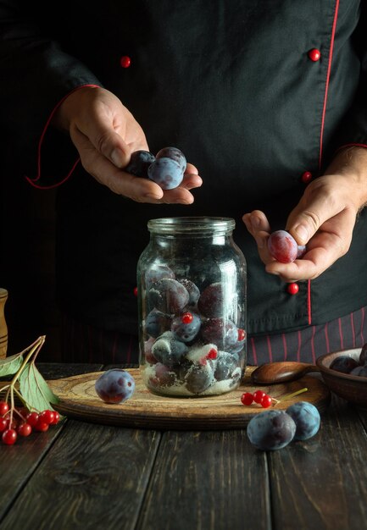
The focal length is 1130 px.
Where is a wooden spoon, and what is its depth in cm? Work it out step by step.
Location: (281, 372)
Edge pixels: (251, 376), (317, 367)
Size in the image = sqrt((317 - 251)^2 + (376 - 367)^2) = 67 px
Physical size: about 7.4 cm
Distance = focal length * physical size / size in the image = 1130 * 7.4 / 67 = 124.8 cm
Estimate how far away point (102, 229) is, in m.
1.513
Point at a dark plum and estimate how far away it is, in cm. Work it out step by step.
Location: (271, 430)
Edge pixels: (247, 434), (295, 425)
Size in the image = sqrt((295 - 247)^2 + (434 - 425)^2) = 49 px
Physical size: about 4.6 cm
Distance = focal length * physical size / size in the image = 1130 * 4.6 / 49 = 106.1 cm
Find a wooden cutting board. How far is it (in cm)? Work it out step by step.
Location: (177, 407)
Edge pixels: (55, 405), (327, 402)
Size in the image = sqrt((327 - 55)^2 + (405 - 402)^2) = 272 px
Physical size: about 27.9 cm
Distance = focal length * physical size / size in the image = 1130 * 27.9 / 272 = 115.9 cm
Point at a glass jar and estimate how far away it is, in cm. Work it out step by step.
Location: (191, 306)
Edge pixels: (191, 217), (191, 396)
Size in the image = 396 - 217 = 179 px
Physical size: about 19.4 cm
Distance = focal length * physical size / size in the image = 1130 * 19.4 / 179 = 122.5 cm
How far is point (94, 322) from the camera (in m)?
1.520
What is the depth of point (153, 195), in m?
1.223
